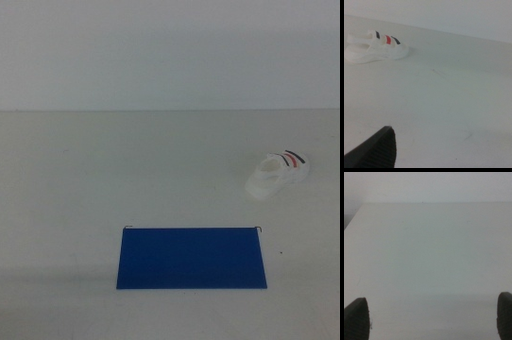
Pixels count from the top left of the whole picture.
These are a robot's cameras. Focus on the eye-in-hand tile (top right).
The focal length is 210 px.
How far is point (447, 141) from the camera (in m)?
0.281
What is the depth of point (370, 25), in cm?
59.6
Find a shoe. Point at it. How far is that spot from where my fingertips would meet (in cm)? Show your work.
Where the fingertips would meet: at (458, 142), depth ≈ 11.9 cm
Shoe: at (374, 46), depth ≈ 40.9 cm
Forward = object depth - fingertip depth = 40.9 - 11.9 = 29.0 cm
Right of the fingertips ≈ -14.5 cm
Down from the fingertips ≈ -10.6 cm
Straight-line distance = √(forward² + right² + down²) = √(29.0² + (-14.5)² + (-10.6)²) = 34.1 cm
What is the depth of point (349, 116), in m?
0.295
